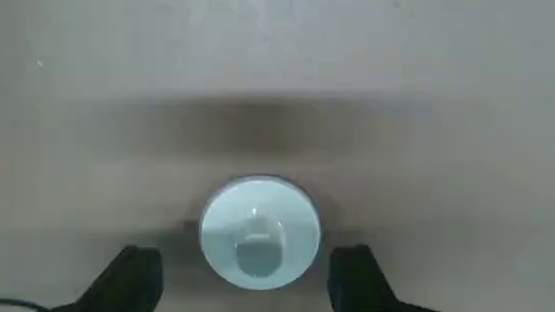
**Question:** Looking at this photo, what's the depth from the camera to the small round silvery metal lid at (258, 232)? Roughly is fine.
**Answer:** 19 centimeters

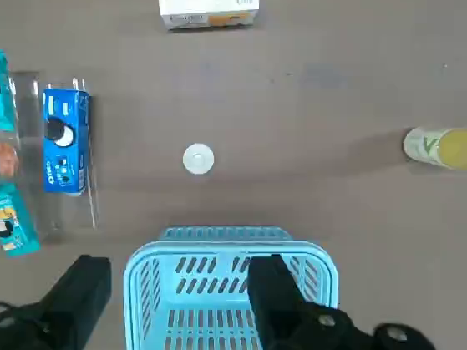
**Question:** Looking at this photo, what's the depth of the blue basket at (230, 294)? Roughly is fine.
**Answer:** 67 centimeters

